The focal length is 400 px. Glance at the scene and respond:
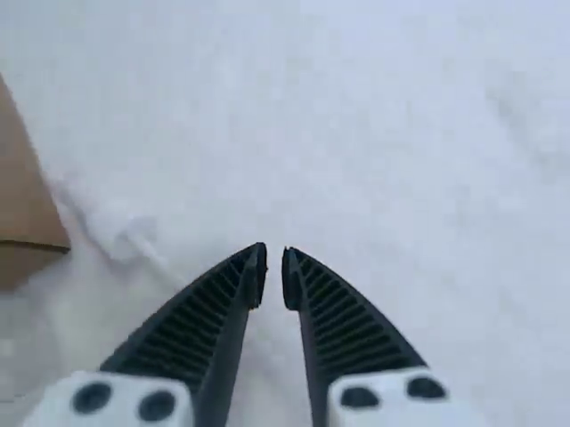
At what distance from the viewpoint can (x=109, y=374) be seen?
7.8 cm

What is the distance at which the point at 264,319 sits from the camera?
0.582 ft

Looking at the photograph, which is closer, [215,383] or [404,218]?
[215,383]

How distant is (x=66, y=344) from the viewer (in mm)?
181

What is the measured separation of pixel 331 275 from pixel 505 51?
0.475ft

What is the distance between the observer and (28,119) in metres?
0.219

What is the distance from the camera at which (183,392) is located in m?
0.074

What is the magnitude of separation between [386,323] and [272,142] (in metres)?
0.118

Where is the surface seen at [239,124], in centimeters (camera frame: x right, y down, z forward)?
(-2.7, -4.5, 19.9)

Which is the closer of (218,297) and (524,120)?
(218,297)

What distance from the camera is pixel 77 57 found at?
22.5cm

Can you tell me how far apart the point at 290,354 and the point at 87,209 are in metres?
0.124

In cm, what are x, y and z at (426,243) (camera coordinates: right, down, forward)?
(5.8, 1.3, 17.5)

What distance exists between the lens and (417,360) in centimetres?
8.7

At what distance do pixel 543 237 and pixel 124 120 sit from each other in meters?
0.205

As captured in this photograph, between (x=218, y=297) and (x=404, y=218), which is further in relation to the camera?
(x=404, y=218)

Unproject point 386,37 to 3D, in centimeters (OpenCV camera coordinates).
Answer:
(4.6, -8.7, 19.8)

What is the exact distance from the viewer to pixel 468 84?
0.612ft

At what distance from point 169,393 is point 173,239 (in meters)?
0.120

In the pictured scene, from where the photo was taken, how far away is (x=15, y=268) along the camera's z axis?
173 mm

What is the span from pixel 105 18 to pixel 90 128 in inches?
2.69
